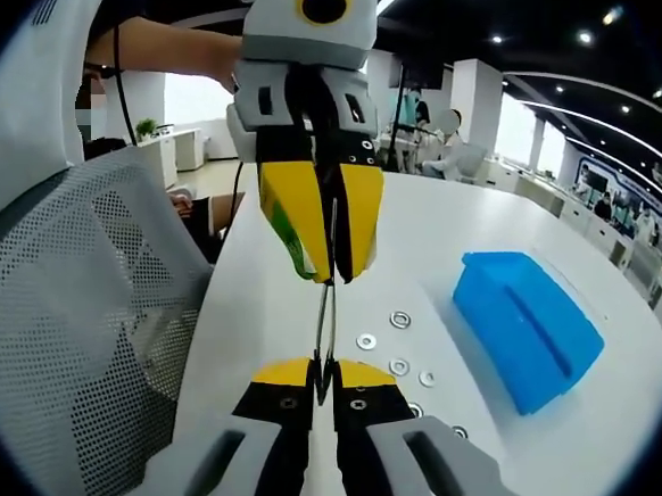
**Point column 512, row 382 to point column 171, row 106, how far, in m?**
5.212

**Along the viewing direction, how far away is point column 166, row 173, in m?**
2.585

**closer one? point column 491, row 89 / point column 349, row 68**
point column 349, row 68

**For this image, determine the depth of point column 171, row 106. (in m)**
3.209

**Tell which is farther away: point column 250, row 130 or point column 254, row 335.**
point column 254, row 335

